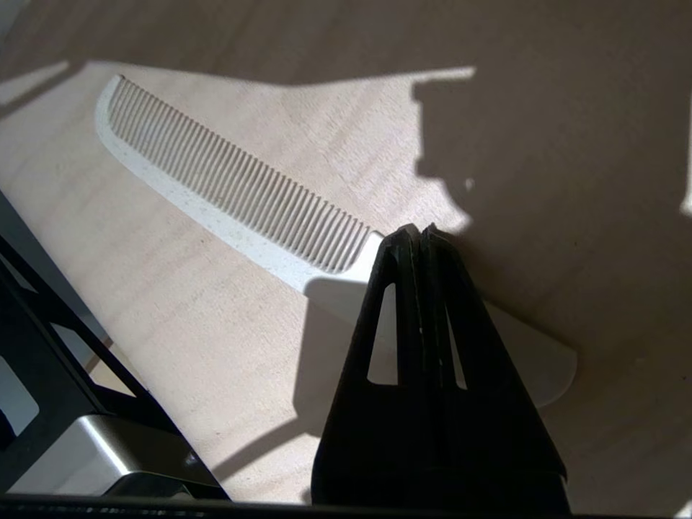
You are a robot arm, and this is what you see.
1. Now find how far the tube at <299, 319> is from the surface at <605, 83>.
Not visible
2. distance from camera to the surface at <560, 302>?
10.9 cm
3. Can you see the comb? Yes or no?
Yes
